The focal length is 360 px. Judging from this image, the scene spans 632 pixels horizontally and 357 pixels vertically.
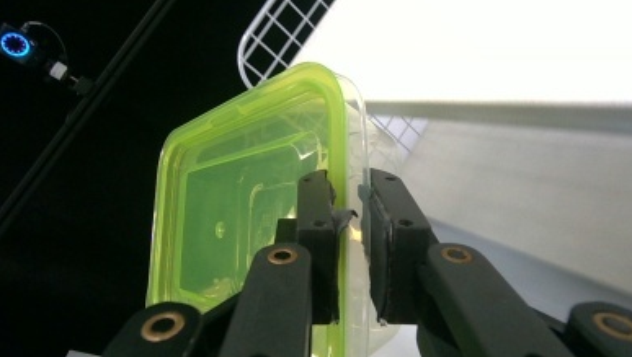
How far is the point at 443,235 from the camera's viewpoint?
35.8 centimetres

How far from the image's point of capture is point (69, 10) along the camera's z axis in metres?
0.93

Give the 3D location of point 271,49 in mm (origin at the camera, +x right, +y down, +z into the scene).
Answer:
(-149, -437, 1202)

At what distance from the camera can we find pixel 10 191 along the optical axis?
95.1 centimetres

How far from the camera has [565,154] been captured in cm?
29.4

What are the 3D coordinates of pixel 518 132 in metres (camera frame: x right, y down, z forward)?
(0.194, -0.044, 0.339)

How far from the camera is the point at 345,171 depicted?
0.10 metres

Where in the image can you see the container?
(240, 220)

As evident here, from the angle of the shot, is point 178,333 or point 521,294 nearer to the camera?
point 178,333

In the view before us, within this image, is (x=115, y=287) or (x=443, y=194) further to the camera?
(x=115, y=287)

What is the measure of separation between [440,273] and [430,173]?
0.35 metres

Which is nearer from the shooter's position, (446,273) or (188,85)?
(446,273)

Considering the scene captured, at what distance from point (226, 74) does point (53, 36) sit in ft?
1.51

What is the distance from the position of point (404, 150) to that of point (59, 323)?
3.989 feet

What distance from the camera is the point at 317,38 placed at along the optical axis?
1.121ft

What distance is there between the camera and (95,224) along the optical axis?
3.503ft

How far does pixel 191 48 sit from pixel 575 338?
1.19 m

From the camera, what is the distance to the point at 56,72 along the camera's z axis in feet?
3.09
